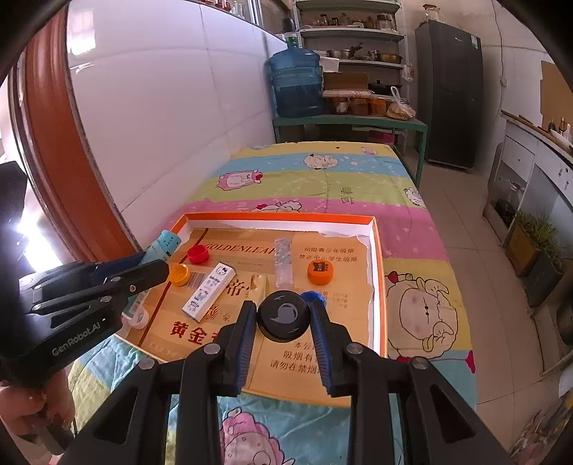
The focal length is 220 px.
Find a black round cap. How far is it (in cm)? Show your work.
Position in the image: (283, 315)
Edge pixels: (260, 329), (306, 303)
Apparent size = √((306 − 260)² + (329 − 303)²) = 53 px
True size ≈ 2.8 cm
Distance from the camera = focal length × true size ÷ apparent size = 220 × 2.8 ÷ 53 = 11.6 cm
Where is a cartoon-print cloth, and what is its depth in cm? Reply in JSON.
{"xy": [351, 178], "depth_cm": 43.0}
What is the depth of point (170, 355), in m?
0.20
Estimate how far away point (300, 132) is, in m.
1.60
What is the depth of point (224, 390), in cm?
6.4
